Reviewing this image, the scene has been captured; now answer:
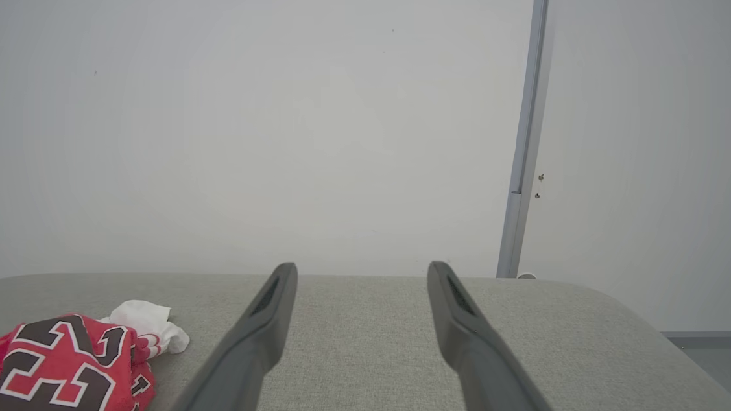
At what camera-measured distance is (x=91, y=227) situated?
667 millimetres

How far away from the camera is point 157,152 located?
2.038ft

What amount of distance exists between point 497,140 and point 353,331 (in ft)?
1.462

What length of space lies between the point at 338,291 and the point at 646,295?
741 mm

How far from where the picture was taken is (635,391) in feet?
0.966

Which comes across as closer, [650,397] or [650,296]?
[650,397]

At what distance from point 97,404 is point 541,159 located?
0.735 meters

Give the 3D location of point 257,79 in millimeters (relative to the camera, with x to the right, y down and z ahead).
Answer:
(-196, -228, 584)

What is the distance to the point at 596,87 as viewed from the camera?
615 millimetres

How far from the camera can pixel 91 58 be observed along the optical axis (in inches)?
22.58

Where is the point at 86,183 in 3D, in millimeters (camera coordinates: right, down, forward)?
(-577, -45, 640)

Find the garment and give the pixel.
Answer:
(58, 378)

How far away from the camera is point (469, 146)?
617 millimetres

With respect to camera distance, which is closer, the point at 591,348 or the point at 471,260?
the point at 591,348

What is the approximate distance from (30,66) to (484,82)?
851mm

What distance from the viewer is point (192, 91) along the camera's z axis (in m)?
0.589

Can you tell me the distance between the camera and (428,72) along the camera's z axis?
0.581 m

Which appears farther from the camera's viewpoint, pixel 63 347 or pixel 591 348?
pixel 591 348
